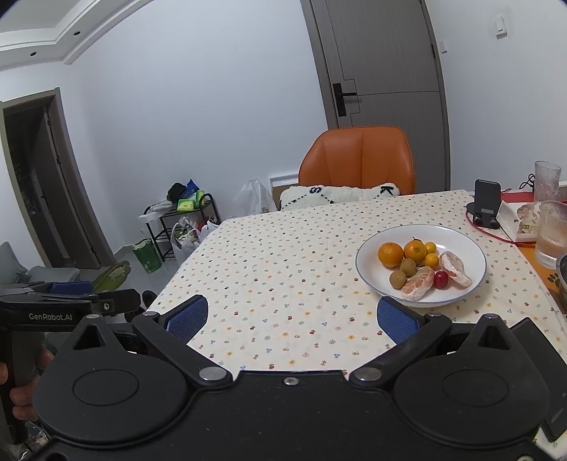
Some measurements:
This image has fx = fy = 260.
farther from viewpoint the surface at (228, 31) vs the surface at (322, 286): surface at (228, 31)
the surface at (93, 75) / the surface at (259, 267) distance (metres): 2.73
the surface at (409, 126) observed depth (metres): 1.64
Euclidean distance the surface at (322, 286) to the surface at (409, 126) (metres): 1.69
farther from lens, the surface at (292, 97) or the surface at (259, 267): surface at (292, 97)
